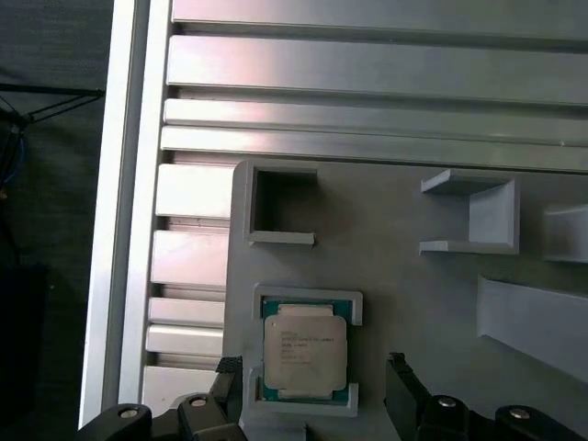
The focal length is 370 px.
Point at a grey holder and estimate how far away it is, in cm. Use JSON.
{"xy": [494, 197], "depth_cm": 17.9}
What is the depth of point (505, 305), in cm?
17.9
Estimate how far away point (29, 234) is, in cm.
109.0
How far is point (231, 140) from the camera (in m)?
0.218
